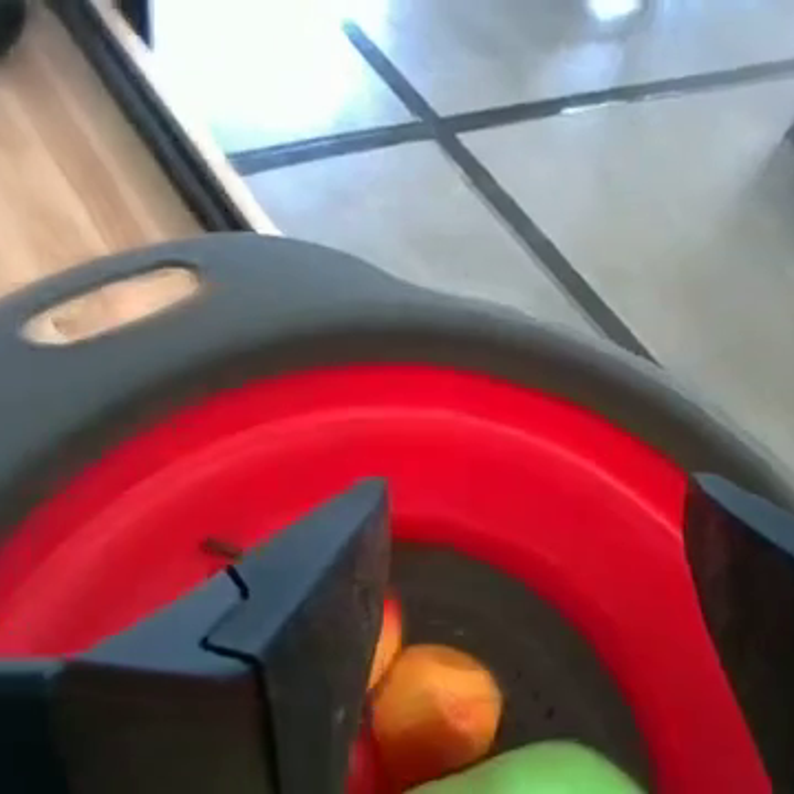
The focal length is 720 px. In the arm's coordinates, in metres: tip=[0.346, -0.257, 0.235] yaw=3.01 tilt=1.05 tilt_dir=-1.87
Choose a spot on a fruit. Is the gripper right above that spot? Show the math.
Fruit: pixel (437, 702)
Going straight down, the gripper lands at: (433, 676)
Gap right in the picture ≈ 0.001 m
Gap up in the picture ≈ -0.006 m
Picture right, in the arm's axes = (cos(yaw), sin(yaw)) = (cos(3.01), sin(3.01)) = (-0.991, 0.131)
Picture up, in the arm's axes = (-sin(yaw), cos(yaw)) = (-0.131, -0.991)
Move = gap right × picture right + gap up × picture up = 0.001 × (-0.991, 0.131) + (-0.006) × (-0.131, -0.991) = (0.000, 0.006) m
Target = tip + move = (0.346, -0.257) + (0.000, 0.006) = (0.346, -0.251) m
Length of the move = √(0.000² + 0.006²) = 0.006 m
Lined up (within 0.02 m)? 0.006 < 0.02, so yes
